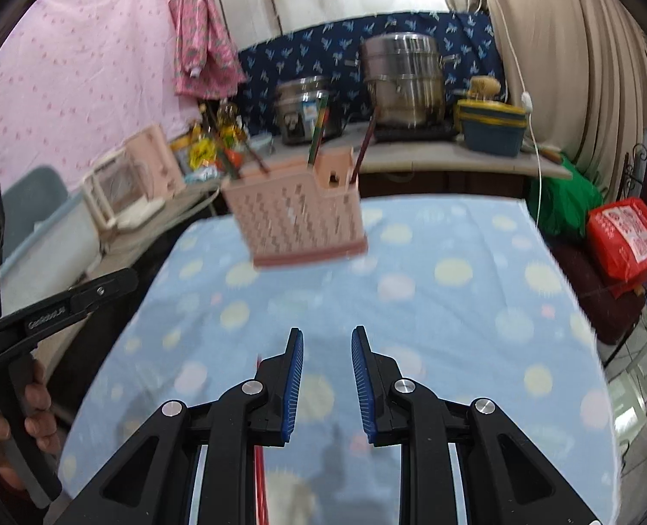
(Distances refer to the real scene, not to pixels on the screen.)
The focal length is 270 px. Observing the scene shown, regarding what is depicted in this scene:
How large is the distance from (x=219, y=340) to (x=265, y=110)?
1.211 metres

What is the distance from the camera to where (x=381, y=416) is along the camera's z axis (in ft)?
0.214

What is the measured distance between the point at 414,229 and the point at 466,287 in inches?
5.92

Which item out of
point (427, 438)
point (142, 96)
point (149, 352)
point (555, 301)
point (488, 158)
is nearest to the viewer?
point (427, 438)

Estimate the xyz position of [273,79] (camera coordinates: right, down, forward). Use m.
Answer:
(-0.236, -0.860, 1.019)

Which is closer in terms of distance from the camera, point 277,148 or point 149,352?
point 149,352

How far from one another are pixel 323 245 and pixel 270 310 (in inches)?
4.73

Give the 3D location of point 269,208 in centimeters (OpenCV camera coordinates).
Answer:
(-7.3, -7.4, 35.4)

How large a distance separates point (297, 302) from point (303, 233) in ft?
0.321

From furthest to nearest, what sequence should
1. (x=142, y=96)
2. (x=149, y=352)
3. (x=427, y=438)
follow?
(x=142, y=96)
(x=149, y=352)
(x=427, y=438)

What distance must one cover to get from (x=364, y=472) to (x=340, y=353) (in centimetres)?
12.7

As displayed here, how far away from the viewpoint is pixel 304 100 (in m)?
0.818

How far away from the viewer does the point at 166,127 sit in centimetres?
94.0

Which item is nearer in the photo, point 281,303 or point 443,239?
point 281,303

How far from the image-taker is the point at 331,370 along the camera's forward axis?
25.1 cm

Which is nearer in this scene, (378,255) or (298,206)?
(298,206)

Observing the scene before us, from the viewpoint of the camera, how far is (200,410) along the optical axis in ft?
0.222

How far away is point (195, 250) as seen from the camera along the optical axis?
1.732 feet

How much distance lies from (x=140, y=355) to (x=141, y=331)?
0.174 ft

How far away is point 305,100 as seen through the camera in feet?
2.684

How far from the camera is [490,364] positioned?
209mm

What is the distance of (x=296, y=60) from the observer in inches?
36.91

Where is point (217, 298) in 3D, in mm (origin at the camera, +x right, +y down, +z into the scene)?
(-161, 54, 382)
